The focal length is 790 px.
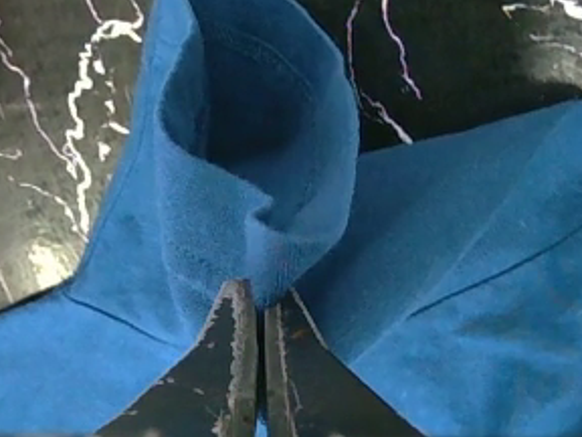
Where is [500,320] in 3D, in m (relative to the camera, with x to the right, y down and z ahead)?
(0.066, 0.032, 0.253)

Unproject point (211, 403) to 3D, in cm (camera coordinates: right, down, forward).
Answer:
(-0.9, 2.1, 8.9)

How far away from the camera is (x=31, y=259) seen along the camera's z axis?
0.986ft

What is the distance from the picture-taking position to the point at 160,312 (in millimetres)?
284

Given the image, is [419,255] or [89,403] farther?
[89,403]

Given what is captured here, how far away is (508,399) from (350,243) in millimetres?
76

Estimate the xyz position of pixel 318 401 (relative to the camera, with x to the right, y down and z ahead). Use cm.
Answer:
(0.3, 2.1, 9.0)

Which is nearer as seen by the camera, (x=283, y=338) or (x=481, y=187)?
(x=283, y=338)

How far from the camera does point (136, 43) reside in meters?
0.266

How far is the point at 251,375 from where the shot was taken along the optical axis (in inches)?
4.01

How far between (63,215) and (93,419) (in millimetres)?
82

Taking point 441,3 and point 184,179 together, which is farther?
point 441,3

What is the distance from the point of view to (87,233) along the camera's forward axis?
0.291 metres

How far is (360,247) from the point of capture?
240mm

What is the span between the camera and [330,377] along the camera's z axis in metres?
0.097

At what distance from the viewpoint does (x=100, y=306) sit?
0.963ft

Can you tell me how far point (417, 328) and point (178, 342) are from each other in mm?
87

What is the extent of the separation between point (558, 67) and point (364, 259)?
8.1 centimetres

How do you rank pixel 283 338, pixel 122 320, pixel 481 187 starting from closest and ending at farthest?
pixel 283 338, pixel 481 187, pixel 122 320

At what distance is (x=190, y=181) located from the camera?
5.91 inches

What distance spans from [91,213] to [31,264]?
35 mm

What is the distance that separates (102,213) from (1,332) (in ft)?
0.235

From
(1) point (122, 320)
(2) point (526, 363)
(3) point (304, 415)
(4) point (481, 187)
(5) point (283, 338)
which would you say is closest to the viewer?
(3) point (304, 415)
